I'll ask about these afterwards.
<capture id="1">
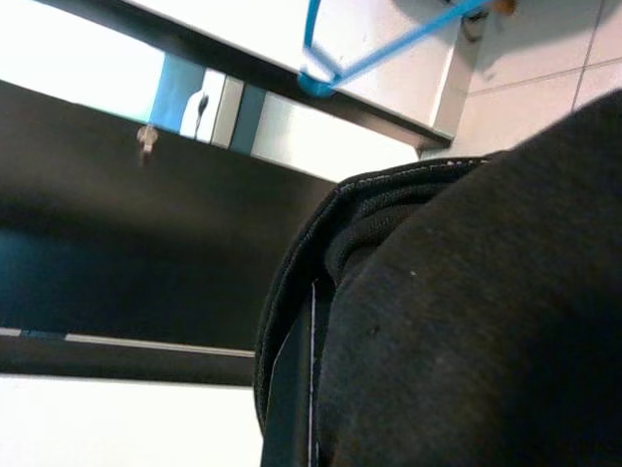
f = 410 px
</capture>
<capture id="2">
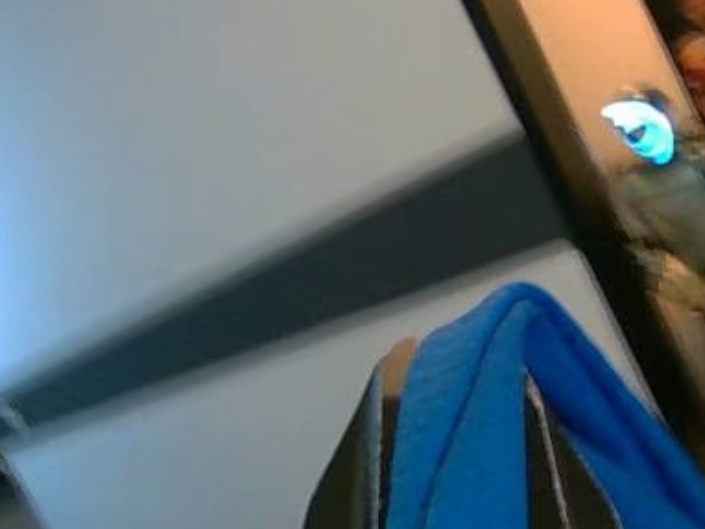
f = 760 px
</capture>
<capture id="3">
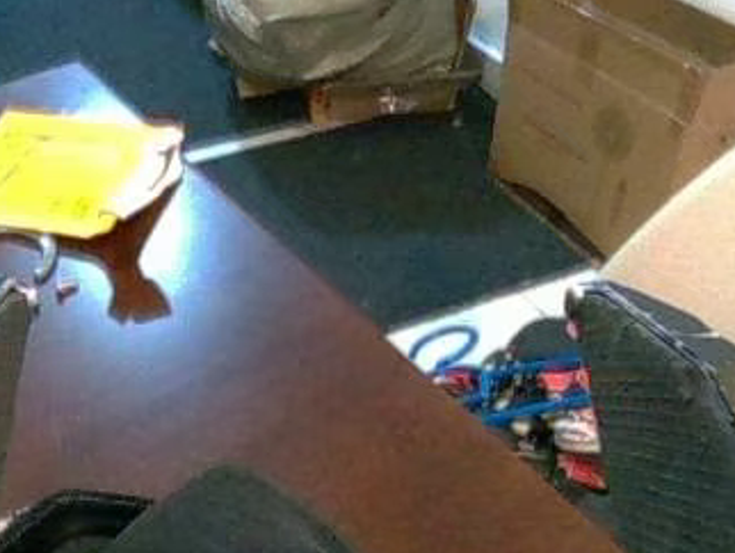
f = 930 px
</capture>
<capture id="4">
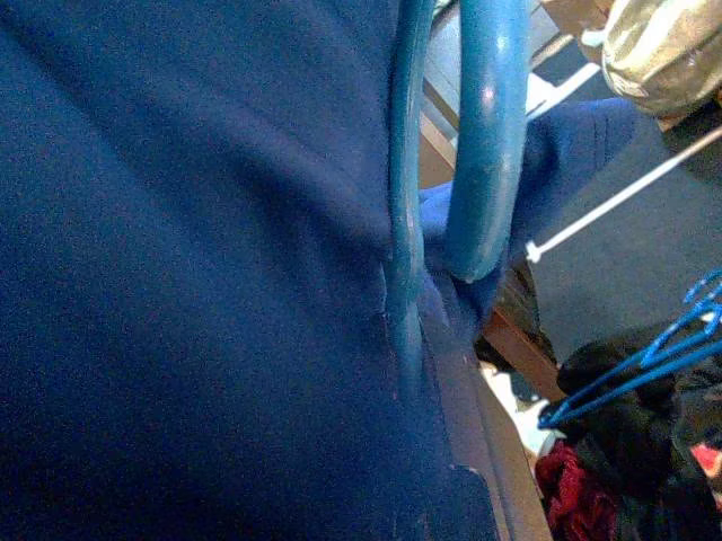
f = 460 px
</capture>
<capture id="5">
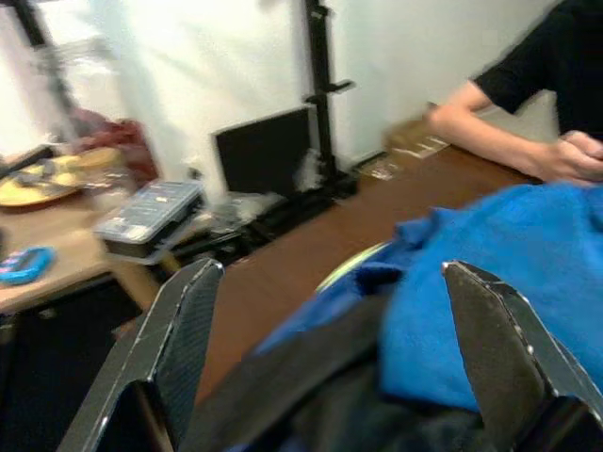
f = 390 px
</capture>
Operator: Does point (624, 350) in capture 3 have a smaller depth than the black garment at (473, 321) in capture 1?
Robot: nope
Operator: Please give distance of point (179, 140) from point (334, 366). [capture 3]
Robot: 22.5 cm
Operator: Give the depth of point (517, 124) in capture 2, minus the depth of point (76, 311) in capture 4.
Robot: 73.6 cm
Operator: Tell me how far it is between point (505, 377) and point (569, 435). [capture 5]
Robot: 1.4 cm
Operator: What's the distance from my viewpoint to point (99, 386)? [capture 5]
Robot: 6.5 cm
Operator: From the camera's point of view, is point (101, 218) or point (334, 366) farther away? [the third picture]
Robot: point (101, 218)
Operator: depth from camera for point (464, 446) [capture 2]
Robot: 7.4 cm
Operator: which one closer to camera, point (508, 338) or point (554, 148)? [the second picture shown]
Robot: point (508, 338)
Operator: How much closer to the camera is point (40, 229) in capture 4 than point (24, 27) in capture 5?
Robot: 75.9 cm
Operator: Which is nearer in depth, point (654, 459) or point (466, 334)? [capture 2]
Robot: point (466, 334)
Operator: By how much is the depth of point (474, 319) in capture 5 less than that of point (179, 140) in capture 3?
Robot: 51.7 cm
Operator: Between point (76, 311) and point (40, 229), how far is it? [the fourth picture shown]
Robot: 1.1 cm
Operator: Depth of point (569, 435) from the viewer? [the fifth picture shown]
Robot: 6.6 cm
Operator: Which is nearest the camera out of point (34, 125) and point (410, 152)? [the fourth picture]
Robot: point (34, 125)
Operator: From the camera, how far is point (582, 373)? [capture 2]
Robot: 10.6 cm
